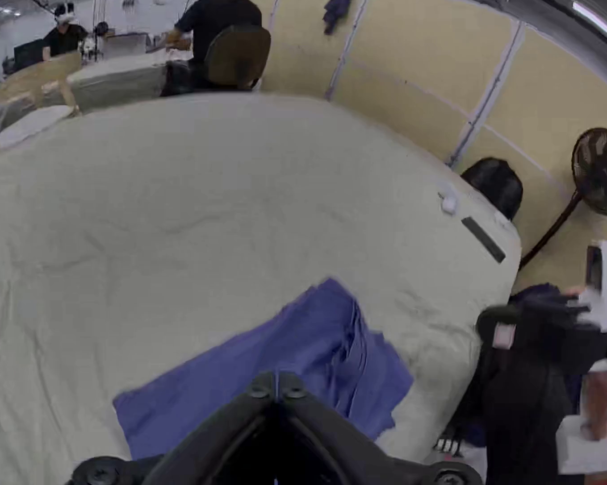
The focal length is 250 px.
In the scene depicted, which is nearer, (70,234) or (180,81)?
(70,234)

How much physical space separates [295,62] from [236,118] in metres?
1.580

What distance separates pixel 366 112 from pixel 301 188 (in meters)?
1.343

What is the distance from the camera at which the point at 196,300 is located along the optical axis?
0.272 m

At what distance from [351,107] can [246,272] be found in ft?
5.409

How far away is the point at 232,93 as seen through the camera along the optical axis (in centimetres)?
93.6

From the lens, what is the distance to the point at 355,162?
2.191ft

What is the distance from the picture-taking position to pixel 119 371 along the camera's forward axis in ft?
0.607

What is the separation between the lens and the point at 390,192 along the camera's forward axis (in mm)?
597

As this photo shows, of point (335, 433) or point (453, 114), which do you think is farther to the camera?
point (453, 114)

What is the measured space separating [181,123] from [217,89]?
0.904 metres

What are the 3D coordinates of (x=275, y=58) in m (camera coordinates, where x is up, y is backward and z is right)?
(1.684, -1.925, -0.210)

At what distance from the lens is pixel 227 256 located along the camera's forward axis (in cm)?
32.9

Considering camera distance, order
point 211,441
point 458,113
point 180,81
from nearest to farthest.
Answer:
point 211,441, point 458,113, point 180,81

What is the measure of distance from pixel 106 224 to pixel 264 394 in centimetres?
36.7

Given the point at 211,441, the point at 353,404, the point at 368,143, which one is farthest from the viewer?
the point at 368,143

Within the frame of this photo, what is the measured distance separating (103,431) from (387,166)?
0.835 meters

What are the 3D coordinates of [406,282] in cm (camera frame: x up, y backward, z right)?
(-6.2, -39.0, 16.7)

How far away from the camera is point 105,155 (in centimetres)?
42.5

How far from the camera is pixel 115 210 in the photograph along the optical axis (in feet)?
1.075

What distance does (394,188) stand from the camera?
62.3cm

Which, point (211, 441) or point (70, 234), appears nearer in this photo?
point (211, 441)

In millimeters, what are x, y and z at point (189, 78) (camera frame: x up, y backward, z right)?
(958, -1171, -625)
